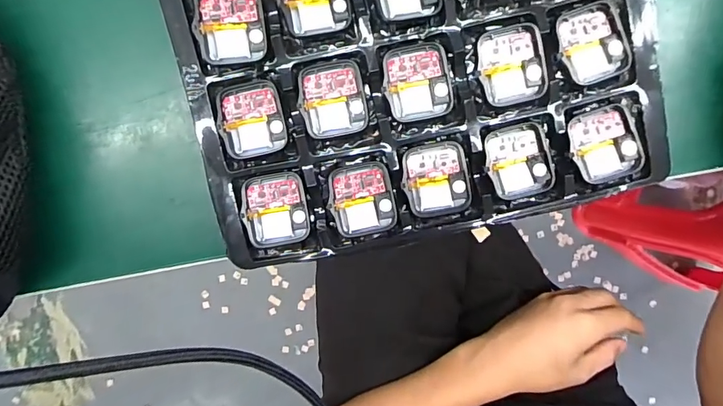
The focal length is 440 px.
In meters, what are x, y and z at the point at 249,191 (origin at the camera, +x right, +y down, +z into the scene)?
(-0.066, -0.007, 0.259)

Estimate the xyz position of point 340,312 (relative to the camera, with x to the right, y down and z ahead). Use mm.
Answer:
(-21, 106, 423)

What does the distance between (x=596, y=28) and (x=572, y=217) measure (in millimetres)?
862

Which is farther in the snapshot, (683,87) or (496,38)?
(683,87)

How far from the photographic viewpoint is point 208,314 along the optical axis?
101.2 cm

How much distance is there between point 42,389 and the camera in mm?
999

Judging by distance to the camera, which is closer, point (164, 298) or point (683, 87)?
point (683, 87)

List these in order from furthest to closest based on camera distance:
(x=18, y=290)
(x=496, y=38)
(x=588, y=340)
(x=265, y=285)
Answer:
(x=265, y=285) → (x=588, y=340) → (x=18, y=290) → (x=496, y=38)

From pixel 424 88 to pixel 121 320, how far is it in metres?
1.016

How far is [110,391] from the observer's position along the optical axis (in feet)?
3.440

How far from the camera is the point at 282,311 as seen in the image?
1.012 metres

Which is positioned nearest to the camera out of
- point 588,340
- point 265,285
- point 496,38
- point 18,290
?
point 496,38

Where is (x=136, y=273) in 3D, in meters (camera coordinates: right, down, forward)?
(-0.152, 0.048, 0.296)

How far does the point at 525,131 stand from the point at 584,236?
877mm

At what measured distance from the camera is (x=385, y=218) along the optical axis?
0.854 feet

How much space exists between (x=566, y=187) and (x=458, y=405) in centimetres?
22.5

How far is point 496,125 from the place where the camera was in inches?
10.19

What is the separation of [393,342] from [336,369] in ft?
0.257

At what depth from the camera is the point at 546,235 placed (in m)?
1.023

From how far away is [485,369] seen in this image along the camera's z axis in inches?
15.17

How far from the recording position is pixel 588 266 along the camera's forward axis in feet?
3.399

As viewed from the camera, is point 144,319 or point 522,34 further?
point 144,319

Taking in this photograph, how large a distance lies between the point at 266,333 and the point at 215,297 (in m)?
0.144
